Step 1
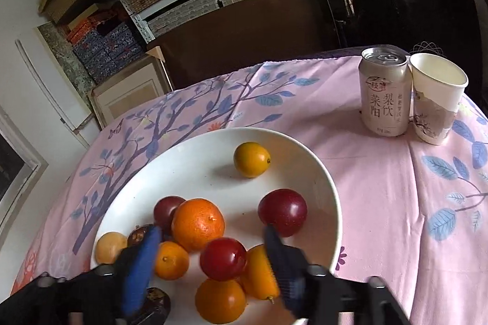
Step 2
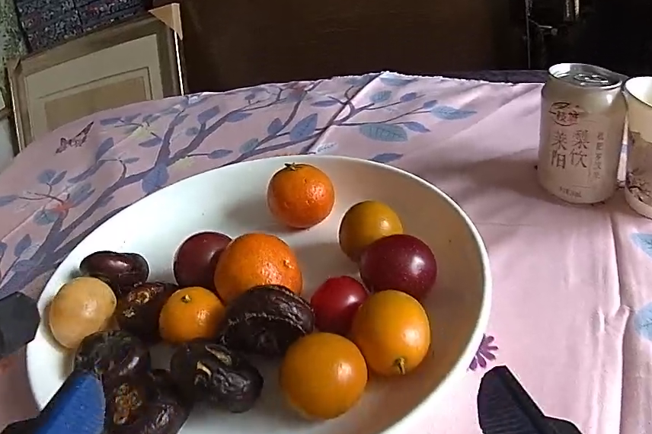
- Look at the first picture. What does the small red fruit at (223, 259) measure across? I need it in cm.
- 2.9 cm.
